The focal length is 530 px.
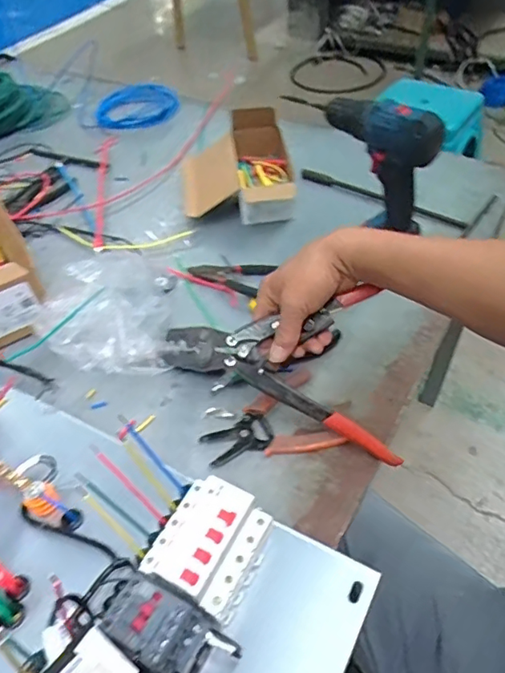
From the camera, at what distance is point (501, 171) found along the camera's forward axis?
90.1 cm

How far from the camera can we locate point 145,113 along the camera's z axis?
1072 mm

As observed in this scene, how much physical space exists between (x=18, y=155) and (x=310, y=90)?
1.994 metres

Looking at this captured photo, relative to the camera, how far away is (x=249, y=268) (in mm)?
747

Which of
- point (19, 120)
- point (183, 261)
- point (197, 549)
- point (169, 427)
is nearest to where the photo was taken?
point (197, 549)

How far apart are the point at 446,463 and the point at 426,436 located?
76mm

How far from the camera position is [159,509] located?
1.658 feet

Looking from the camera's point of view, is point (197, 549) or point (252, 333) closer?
point (197, 549)

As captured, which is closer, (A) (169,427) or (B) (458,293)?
(B) (458,293)

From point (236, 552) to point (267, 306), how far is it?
24.0cm

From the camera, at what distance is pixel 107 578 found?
1.513 feet

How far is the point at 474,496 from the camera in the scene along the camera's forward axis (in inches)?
45.57

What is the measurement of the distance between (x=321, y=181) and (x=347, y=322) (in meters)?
0.339

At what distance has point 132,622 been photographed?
37.4 cm

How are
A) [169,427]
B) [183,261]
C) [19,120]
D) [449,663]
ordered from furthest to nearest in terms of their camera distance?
1. [19,120]
2. [183,261]
3. [169,427]
4. [449,663]

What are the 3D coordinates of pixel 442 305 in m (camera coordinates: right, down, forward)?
(0.167, -0.027, 0.470)

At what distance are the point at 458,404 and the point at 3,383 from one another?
1.058 metres

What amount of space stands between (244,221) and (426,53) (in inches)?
84.46

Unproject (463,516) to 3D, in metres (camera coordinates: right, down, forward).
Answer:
(0.445, 0.379, 1.124)

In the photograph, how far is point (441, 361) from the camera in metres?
1.339

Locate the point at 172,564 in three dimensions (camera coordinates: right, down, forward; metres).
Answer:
(-0.062, 0.177, 0.414)

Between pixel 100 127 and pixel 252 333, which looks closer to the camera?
pixel 252 333

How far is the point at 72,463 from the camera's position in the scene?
561mm
